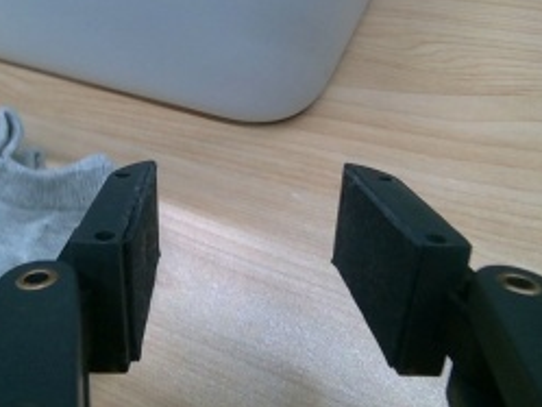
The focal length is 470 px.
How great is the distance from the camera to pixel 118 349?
73 mm

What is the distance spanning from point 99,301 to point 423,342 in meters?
0.052

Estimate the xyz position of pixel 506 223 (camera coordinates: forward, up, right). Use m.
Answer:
(0.164, -0.006, 0.075)

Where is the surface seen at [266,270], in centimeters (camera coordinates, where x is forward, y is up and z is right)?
(14.8, -2.1, -0.2)

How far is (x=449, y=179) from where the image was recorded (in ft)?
0.574

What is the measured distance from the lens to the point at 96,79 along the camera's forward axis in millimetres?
194

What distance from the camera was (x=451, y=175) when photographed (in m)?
0.176

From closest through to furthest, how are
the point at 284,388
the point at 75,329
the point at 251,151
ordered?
the point at 75,329
the point at 284,388
the point at 251,151

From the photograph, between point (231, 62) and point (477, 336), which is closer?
point (477, 336)

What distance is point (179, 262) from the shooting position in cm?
14.9

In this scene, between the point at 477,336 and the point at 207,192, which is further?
the point at 207,192

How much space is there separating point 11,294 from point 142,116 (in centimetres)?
14.0

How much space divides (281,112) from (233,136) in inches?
0.83

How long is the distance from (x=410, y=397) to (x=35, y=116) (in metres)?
0.172

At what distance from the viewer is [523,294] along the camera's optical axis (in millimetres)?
70

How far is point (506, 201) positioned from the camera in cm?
16.9

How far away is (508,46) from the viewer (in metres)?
0.228

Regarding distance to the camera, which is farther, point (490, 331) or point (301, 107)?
point (301, 107)

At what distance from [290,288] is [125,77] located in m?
0.109

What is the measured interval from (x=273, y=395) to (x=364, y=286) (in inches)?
1.99

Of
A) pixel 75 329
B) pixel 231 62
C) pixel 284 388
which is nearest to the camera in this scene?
pixel 75 329

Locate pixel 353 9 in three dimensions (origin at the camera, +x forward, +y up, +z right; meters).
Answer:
(0.193, 0.078, 0.033)

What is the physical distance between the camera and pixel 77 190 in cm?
15.4
